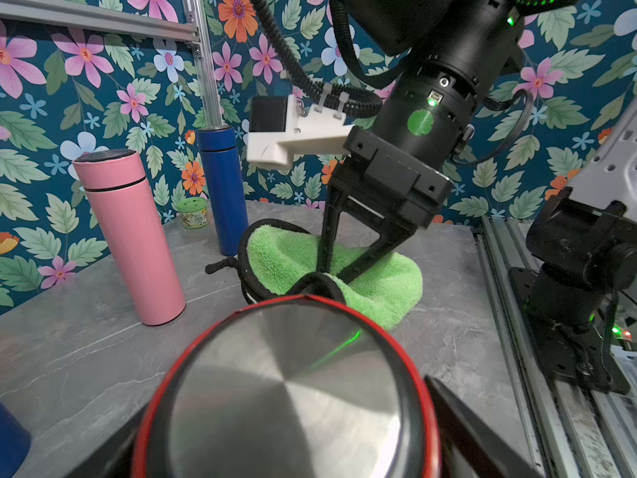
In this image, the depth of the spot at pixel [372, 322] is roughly 82 millimeters.
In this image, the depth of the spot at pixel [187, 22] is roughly 652 millimeters.
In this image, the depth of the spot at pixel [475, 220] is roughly 617 millimeters.
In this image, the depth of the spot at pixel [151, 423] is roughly 60 millimeters.
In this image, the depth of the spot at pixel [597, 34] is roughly 439 millimeters.
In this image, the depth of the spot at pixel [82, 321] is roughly 387 millimeters.
